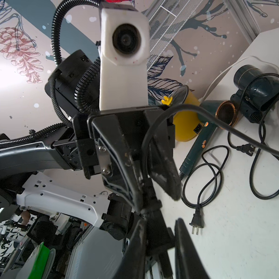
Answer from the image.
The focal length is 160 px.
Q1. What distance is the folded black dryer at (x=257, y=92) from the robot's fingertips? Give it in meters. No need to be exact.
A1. 0.41 m

